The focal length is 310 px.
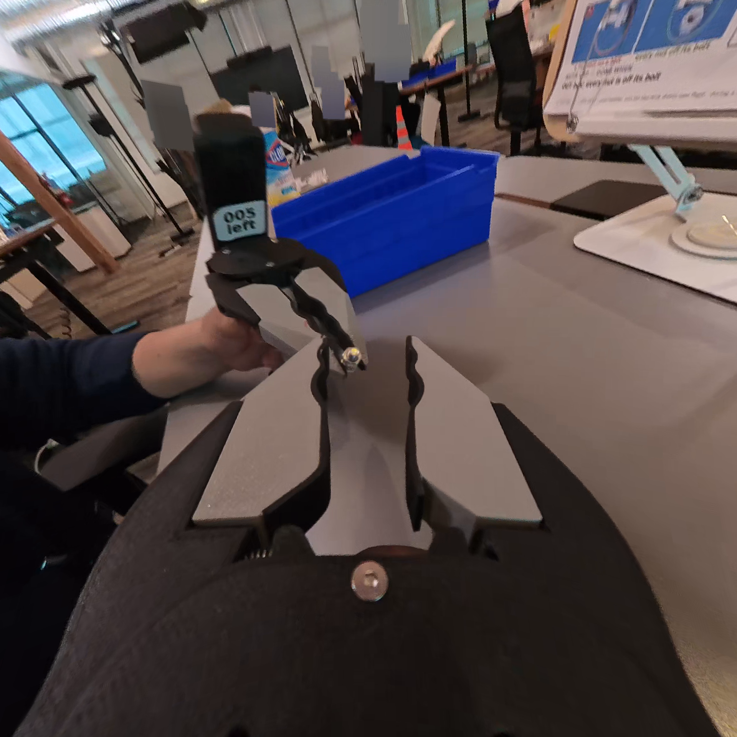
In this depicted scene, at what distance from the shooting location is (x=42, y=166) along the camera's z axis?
15.790ft

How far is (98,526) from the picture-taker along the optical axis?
322 millimetres

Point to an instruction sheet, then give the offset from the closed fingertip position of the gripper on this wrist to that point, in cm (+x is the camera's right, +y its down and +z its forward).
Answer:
(646,60), offset (21.3, -22.1, 8.4)

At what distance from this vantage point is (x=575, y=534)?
6.0 centimetres

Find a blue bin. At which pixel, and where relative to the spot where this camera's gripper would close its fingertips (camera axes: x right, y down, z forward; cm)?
[390, 219], offset (2.7, -16.3, 21.6)

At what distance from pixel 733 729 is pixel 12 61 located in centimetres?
731.0

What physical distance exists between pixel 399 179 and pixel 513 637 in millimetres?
611

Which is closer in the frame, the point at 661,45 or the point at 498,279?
the point at 661,45

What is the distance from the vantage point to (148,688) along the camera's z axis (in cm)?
3.9

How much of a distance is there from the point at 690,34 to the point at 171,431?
1.757ft

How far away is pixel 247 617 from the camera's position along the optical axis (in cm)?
4.5

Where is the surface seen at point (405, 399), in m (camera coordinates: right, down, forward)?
(0.033, 0.028, 0.273)

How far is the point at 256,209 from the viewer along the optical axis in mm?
236

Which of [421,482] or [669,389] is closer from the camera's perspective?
[421,482]

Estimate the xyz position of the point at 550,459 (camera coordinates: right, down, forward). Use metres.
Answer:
(0.044, 0.022, 0.075)

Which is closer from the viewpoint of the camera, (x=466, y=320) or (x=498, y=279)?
(x=466, y=320)

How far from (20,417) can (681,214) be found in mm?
735

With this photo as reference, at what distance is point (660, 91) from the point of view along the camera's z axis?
23.0 cm

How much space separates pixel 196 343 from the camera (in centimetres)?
31.7
